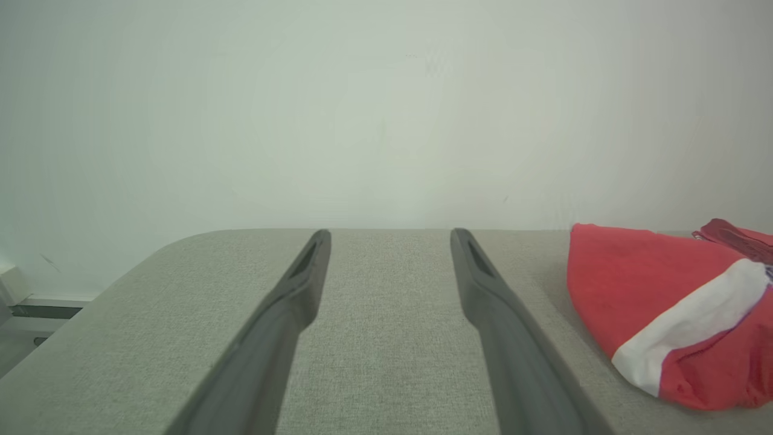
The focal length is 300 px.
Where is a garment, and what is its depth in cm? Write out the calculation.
Pixel: (663, 302)
Endpoints: (669, 235), (669, 401)
Apparent size = 401 - 235 = 166 px
True size ≈ 13.7 cm
Depth = focal length · true size / apparent size = 300 · 13.7 / 166 = 24.8 cm
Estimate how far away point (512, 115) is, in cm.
56.0
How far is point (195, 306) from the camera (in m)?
0.305
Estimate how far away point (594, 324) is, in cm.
25.3
